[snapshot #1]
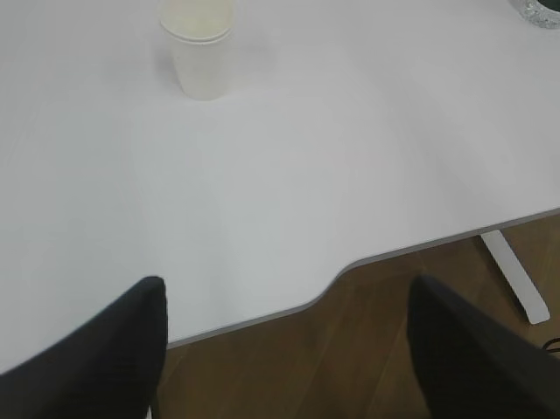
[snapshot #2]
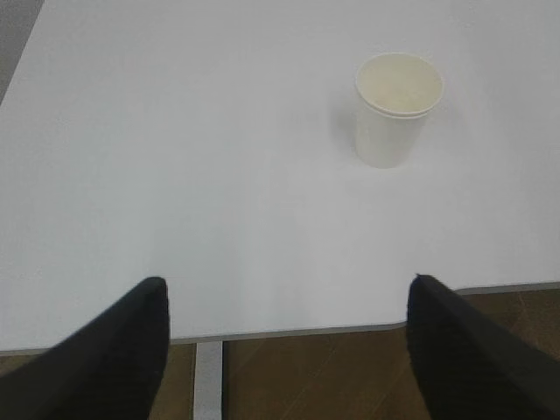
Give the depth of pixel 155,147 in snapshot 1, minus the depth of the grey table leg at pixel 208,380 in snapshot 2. -56.2 centimeters
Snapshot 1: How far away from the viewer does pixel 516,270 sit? 116.2 centimeters
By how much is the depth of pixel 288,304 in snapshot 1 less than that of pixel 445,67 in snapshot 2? 14.7 centimeters
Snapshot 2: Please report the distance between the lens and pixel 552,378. 7.8 centimeters
